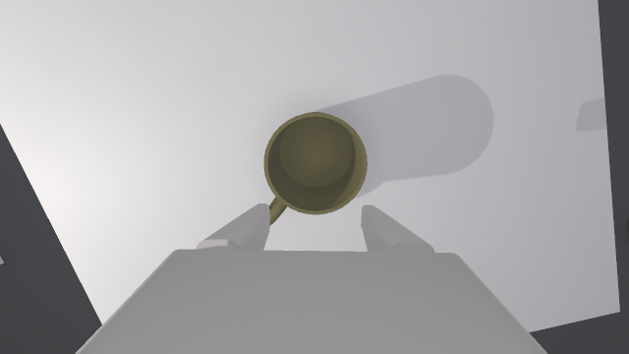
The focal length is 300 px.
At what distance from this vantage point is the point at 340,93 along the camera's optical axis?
291mm

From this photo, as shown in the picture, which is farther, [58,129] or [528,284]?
[528,284]

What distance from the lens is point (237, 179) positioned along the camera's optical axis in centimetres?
31.1

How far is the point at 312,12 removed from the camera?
275mm

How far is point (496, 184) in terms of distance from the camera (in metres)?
0.310

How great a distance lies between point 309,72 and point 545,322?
0.390 metres

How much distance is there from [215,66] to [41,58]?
168mm

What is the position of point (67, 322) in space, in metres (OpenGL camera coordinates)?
(-1.090, -0.639, -1.306)

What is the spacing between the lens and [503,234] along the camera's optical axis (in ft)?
1.056

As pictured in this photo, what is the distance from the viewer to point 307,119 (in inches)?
11.53

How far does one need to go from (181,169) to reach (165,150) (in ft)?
0.080

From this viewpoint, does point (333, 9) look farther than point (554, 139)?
No

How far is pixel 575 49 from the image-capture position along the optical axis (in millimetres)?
281

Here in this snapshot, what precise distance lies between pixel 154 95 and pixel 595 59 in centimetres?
42.7

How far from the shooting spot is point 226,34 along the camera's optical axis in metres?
0.280

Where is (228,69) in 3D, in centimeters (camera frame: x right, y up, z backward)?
(-8.3, 10.4, -28.7)

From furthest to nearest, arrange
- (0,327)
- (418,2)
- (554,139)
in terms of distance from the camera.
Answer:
1. (0,327)
2. (554,139)
3. (418,2)
